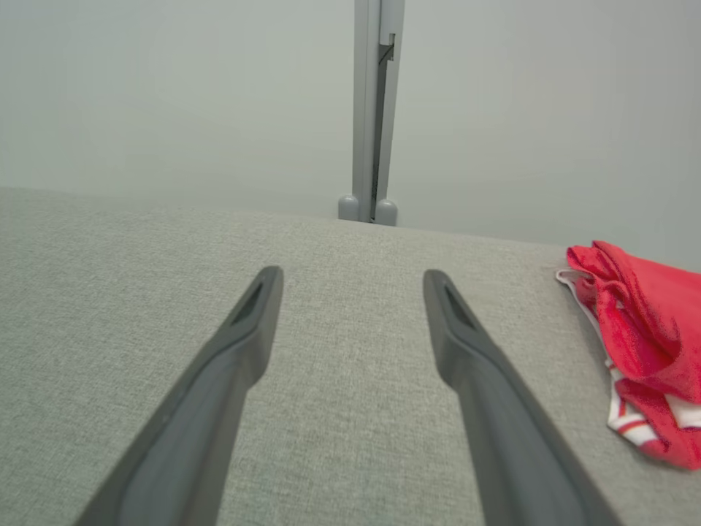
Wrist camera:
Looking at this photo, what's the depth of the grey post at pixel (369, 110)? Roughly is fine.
56 cm

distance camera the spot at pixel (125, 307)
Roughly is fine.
25 cm

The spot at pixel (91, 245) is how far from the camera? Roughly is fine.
31 cm

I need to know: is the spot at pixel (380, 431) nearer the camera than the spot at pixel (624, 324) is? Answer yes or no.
Yes

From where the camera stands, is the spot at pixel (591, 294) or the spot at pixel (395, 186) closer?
The spot at pixel (591, 294)

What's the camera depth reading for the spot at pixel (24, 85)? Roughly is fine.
66 cm

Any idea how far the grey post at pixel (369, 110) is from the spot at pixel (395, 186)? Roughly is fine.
13 cm

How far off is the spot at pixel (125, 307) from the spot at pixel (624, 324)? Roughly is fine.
33 cm

